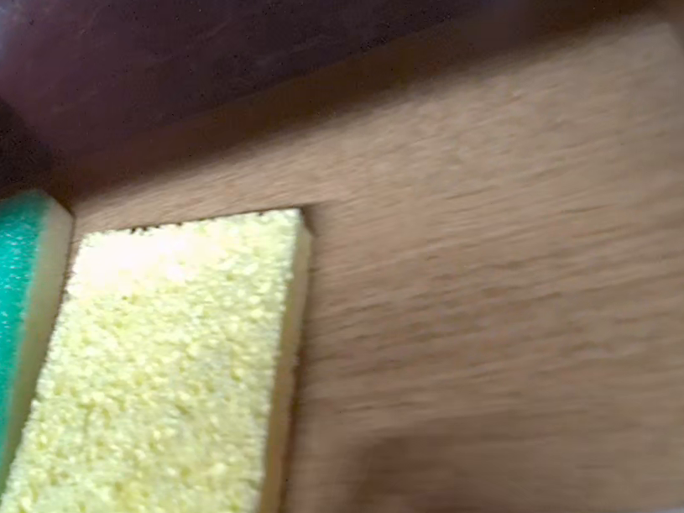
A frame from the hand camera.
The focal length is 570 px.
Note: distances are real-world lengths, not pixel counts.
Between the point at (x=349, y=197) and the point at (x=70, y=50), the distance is 23.2 cm.
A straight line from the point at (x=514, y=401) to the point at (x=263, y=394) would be 5.7 cm long.
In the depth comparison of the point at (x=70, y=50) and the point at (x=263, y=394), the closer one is the point at (x=263, y=394).
